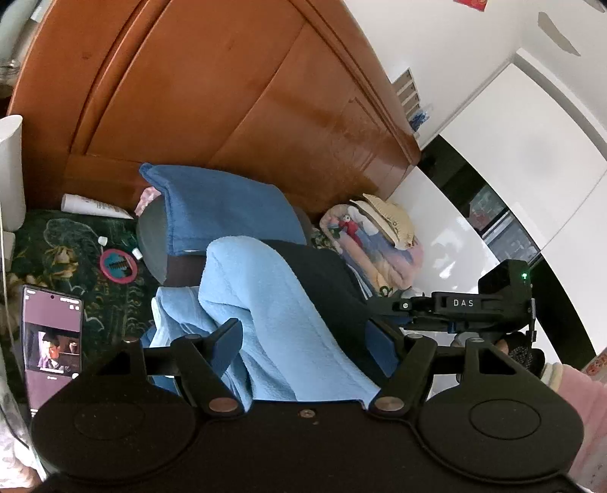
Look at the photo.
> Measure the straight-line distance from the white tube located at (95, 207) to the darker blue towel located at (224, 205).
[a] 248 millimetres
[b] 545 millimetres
a
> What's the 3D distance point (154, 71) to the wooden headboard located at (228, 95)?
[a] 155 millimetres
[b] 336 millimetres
a
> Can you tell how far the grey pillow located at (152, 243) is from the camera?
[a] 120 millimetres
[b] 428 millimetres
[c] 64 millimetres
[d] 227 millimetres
b
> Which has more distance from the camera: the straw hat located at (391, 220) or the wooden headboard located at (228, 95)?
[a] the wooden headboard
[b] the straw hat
b
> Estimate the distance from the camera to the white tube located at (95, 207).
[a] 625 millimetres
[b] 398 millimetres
b
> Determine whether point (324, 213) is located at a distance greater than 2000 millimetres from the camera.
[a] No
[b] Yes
a
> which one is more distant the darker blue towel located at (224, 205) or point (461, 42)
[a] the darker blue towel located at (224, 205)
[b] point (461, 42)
b
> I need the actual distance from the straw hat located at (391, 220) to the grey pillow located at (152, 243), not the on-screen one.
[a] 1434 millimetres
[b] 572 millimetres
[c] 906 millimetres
c
